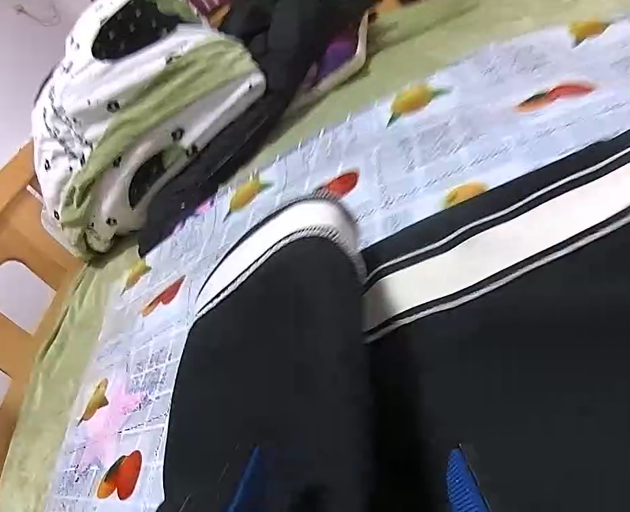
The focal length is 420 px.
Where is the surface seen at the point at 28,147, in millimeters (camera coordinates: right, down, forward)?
(-779, -340, 935)

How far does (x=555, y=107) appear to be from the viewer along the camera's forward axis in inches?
12.41

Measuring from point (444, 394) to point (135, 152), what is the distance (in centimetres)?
67.1

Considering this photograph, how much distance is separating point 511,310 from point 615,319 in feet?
0.182

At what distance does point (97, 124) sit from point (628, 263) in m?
0.792

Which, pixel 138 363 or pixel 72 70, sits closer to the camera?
pixel 138 363

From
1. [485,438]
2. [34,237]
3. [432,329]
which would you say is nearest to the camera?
[485,438]

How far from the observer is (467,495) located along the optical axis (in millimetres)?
86

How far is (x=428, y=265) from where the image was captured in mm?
249

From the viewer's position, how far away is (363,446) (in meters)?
0.150

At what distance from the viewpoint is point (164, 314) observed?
482mm

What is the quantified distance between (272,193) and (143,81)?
35.0 centimetres

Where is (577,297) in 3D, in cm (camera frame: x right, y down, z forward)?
(13.0, 1.5, 18.0)

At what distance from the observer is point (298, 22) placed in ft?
2.158

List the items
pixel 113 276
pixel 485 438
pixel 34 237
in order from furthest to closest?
pixel 34 237, pixel 113 276, pixel 485 438

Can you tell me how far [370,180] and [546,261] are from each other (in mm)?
213

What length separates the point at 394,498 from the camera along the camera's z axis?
16.1 cm

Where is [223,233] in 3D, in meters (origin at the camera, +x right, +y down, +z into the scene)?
(-0.115, -0.030, 0.526)

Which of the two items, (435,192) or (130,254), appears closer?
(435,192)

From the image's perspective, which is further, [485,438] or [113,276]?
[113,276]

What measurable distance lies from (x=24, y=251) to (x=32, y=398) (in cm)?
37.5

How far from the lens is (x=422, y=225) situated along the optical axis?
10.59 inches

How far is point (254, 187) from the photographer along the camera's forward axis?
555 millimetres
